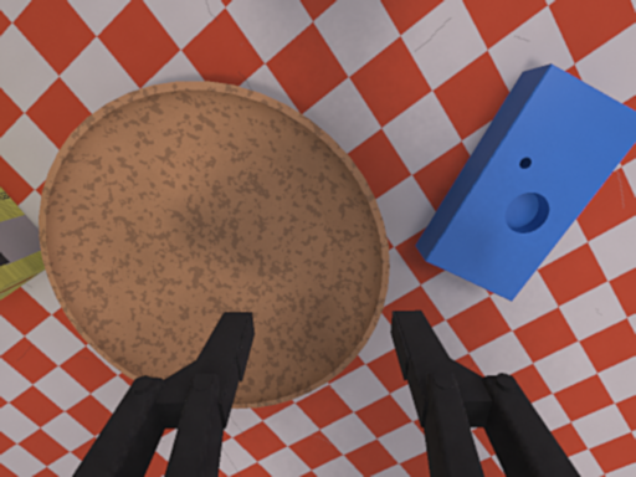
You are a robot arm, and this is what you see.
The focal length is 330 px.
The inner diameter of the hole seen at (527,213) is 1.8 cm.
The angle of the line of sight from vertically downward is 19 degrees.
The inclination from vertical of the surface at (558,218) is 90 degrees.
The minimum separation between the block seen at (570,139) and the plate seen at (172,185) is 1.6 cm.
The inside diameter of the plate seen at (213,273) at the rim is 16.3 cm.
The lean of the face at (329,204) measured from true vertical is 69 degrees.
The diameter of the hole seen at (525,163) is 0.5 cm.
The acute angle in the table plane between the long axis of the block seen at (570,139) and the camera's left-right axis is 65 degrees.
